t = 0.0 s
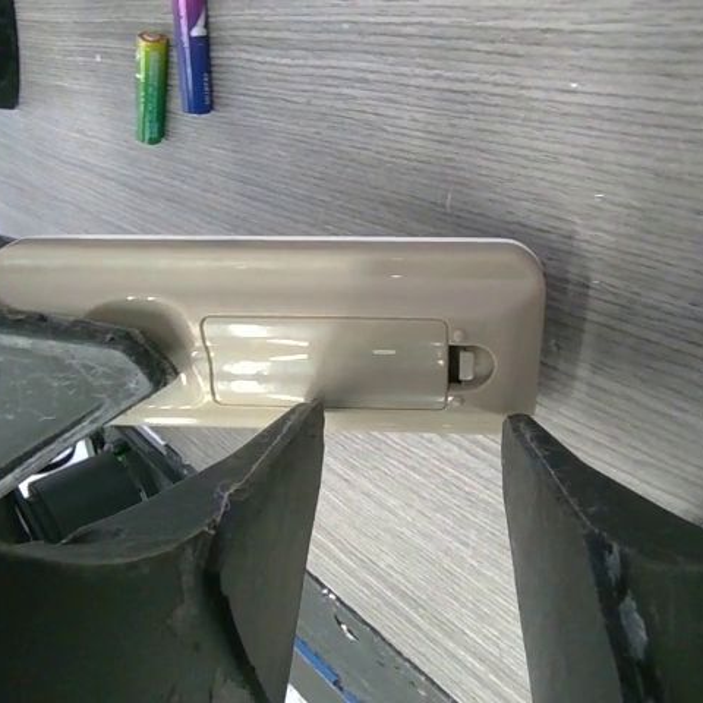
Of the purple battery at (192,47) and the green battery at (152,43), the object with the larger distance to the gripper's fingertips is the green battery.
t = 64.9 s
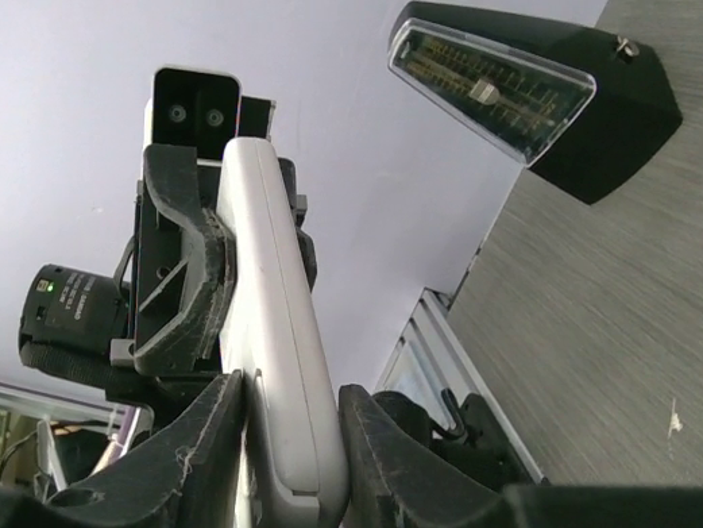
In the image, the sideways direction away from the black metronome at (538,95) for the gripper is left.
